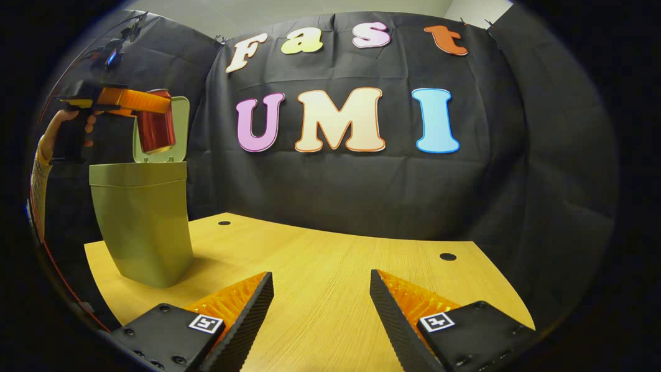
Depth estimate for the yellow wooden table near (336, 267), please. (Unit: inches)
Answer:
18.0 in
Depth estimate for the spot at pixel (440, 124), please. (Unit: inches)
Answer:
24.9 in
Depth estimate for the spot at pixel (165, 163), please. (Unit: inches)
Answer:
11.3 in
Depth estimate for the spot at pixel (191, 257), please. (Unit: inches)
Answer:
15.3 in
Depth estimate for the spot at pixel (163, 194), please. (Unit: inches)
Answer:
11.4 in
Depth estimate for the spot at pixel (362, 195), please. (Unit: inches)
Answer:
29.3 in
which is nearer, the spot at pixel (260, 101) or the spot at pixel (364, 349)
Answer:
the spot at pixel (364, 349)
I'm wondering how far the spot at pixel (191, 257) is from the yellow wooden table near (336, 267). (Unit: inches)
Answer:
14.5 in
